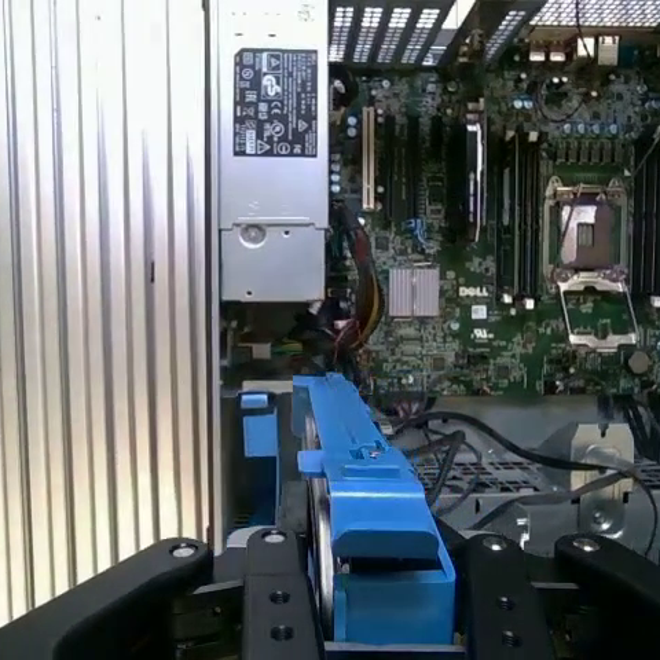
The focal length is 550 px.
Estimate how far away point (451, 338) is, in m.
0.489
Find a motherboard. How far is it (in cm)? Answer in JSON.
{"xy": [513, 193], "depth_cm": 47.9}
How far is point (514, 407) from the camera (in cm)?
50.5
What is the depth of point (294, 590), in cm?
8.9
